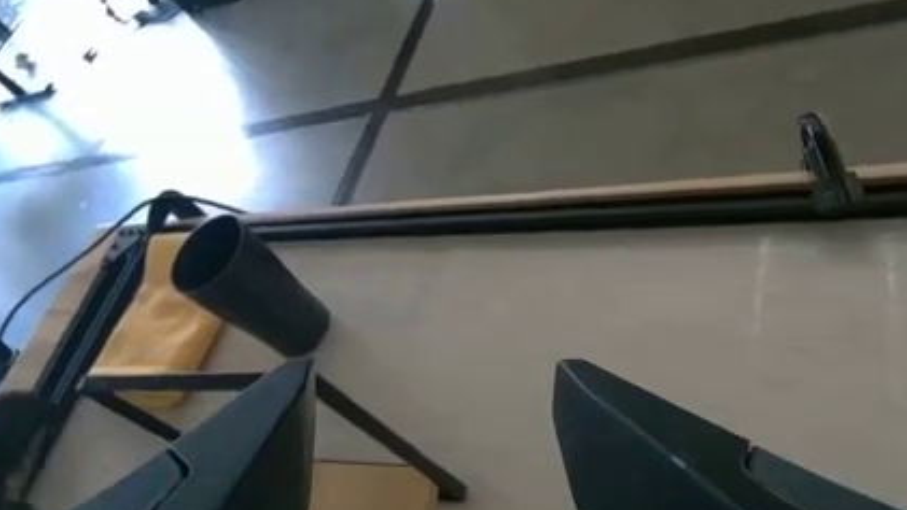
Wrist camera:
Report fingertip-to-black cup range. Measure in centimeters. Leave out the unit.
45
